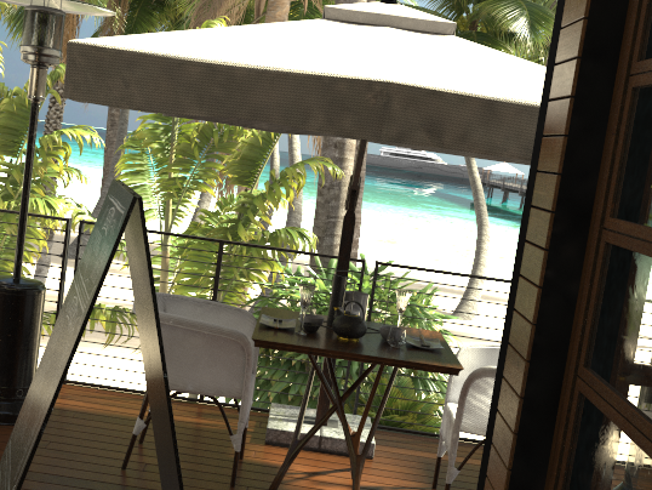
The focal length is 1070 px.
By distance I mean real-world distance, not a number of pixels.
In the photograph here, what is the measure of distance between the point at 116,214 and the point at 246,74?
79 cm

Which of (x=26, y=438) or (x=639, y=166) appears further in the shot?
(x=26, y=438)

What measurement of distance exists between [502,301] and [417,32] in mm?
26758

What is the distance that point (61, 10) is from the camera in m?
5.32

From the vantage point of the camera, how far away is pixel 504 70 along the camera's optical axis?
433 centimetres

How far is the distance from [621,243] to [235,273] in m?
7.94

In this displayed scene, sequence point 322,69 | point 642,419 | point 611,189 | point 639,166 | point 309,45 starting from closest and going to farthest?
point 642,419 < point 639,166 < point 611,189 < point 322,69 < point 309,45

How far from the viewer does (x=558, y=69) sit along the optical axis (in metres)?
3.55

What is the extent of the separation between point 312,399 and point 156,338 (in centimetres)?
753

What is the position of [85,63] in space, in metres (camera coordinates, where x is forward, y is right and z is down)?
(3.90, -0.88, -0.66)

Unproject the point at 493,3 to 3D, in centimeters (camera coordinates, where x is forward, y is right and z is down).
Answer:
(3088, 471, -682)

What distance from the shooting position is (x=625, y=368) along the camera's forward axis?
2877mm

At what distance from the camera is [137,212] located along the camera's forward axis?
3.33m

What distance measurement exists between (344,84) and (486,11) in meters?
28.1

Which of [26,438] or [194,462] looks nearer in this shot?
[26,438]

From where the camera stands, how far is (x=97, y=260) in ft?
11.4

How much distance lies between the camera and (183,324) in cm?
480

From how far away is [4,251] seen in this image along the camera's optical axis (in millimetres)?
10807

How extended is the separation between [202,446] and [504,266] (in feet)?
135

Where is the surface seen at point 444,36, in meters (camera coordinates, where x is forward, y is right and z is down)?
(4.76, 0.51, -0.91)

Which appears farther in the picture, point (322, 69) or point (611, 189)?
point (322, 69)

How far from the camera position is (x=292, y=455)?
5026 millimetres

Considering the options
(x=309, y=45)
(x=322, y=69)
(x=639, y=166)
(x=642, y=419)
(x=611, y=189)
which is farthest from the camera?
(x=309, y=45)
